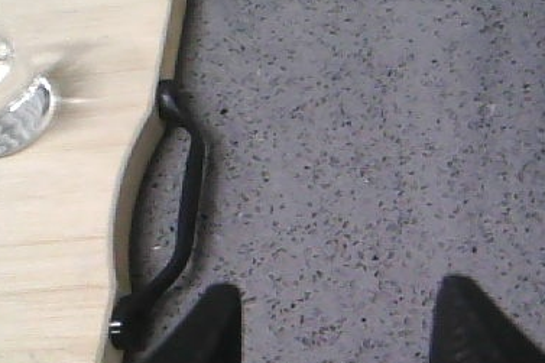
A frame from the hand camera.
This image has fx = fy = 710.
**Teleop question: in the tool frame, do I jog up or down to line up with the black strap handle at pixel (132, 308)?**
It's down in the gripper's frame.

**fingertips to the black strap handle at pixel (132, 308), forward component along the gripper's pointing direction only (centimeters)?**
10.2 centimeters from the fingertips.

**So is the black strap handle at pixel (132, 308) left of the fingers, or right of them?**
Left, as far as I can tell.

